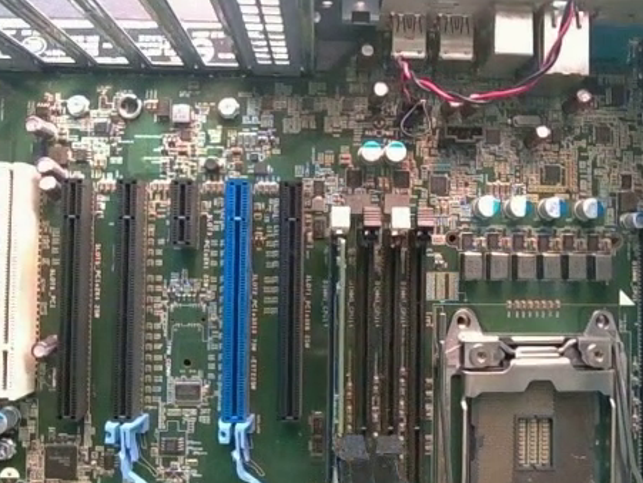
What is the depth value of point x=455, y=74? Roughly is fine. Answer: 0.22 m
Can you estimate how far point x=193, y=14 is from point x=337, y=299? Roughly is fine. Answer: 0.10 m
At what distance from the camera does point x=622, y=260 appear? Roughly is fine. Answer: 0.22 m
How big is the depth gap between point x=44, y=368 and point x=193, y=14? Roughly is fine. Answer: 0.05 m
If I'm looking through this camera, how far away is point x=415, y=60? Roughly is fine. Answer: 0.21 m
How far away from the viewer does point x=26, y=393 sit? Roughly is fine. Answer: 0.21 m
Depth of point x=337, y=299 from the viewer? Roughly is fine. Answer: 0.20 m
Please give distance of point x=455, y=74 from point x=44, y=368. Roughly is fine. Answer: 0.20 m
